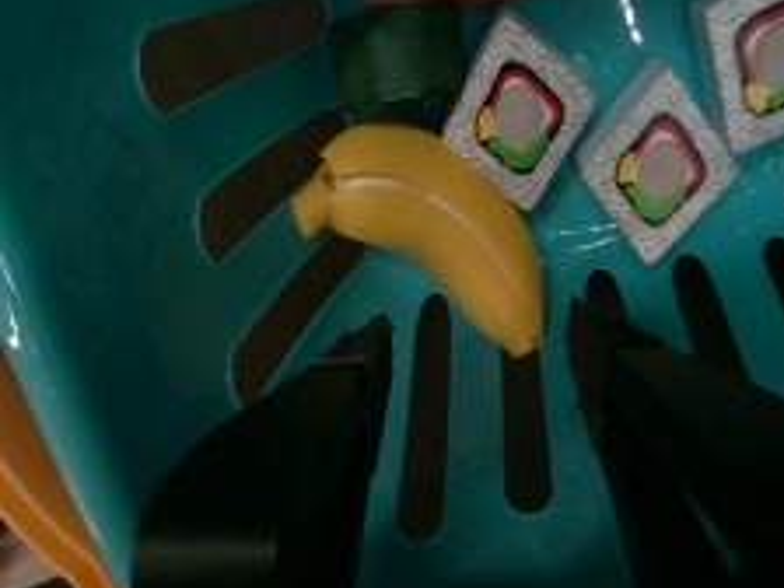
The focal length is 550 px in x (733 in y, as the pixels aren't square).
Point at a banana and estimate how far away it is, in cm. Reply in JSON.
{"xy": [428, 225], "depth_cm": 18.8}
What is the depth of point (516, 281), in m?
0.19
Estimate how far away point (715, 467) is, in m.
0.08
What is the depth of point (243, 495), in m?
0.07
